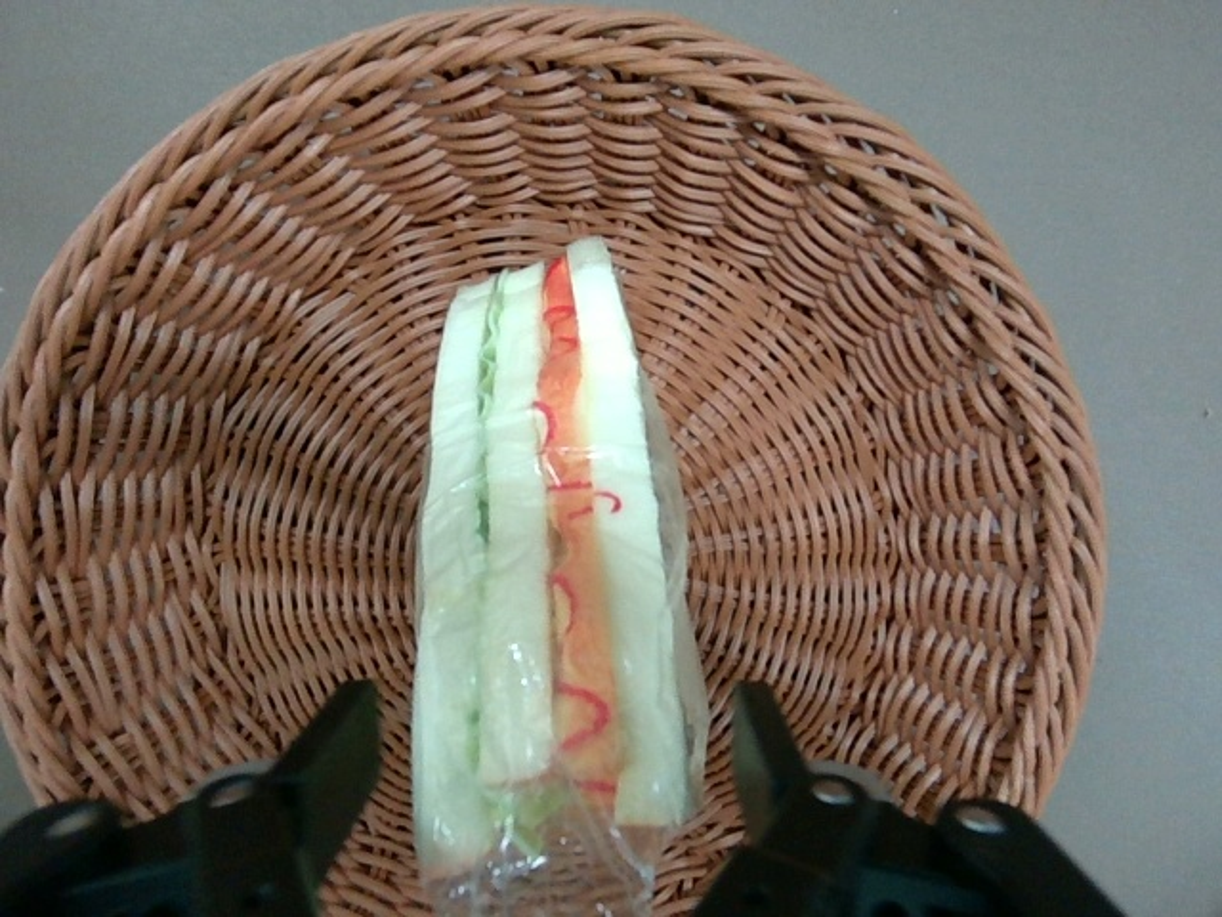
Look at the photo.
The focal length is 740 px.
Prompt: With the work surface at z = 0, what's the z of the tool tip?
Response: 8.7 centimeters

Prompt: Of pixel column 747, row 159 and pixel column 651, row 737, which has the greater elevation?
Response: pixel column 651, row 737

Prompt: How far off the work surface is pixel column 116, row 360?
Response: 4.4 centimeters

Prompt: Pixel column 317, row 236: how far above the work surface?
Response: 2.6 centimeters

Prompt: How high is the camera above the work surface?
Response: 24.3 centimeters

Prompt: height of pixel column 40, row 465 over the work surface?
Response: 5.1 centimeters

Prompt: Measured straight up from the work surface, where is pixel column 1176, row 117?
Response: 0.0 centimeters

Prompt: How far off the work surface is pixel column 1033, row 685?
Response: 6.0 centimeters

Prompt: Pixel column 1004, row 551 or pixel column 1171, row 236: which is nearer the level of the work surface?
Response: pixel column 1171, row 236

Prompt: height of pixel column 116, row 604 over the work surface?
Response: 3.5 centimeters

